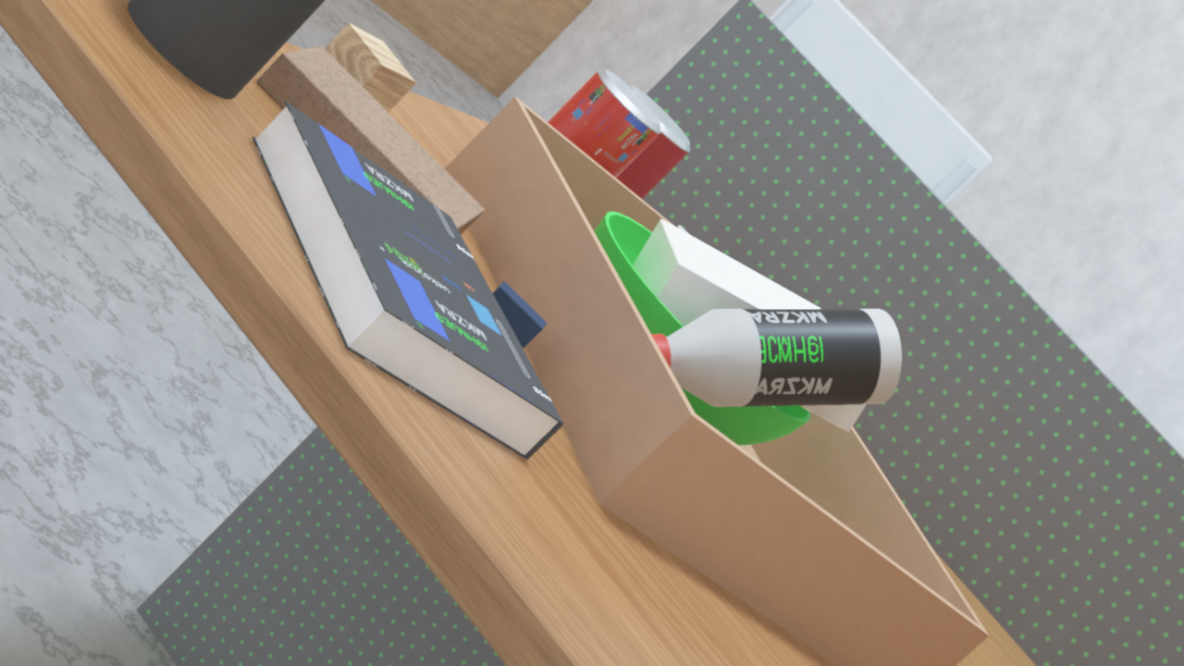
Please determine whether point (x=70, y=425) is closer to the camera than the book located at (x=404, y=284).
no
Say how far the book located at (x=404, y=284) is from point (x=473, y=275). [meters]
0.13
How long would a straight line from the bottle located at (x=786, y=357) to the box located at (x=364, y=127) be in meters?
0.30
Give me the range from the camera to the bottle located at (x=786, y=357). [meters]
1.37
Camera-to-box located at (x=364, y=127) range in meters?
1.39
